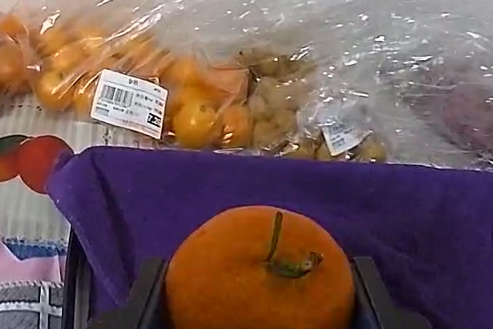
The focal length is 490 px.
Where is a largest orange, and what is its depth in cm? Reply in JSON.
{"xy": [259, 290], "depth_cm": 9.3}
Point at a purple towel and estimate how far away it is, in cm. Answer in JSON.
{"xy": [459, 247], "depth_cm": 34.7}
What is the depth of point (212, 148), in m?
0.350
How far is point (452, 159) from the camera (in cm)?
38.4
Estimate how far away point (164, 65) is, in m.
0.344
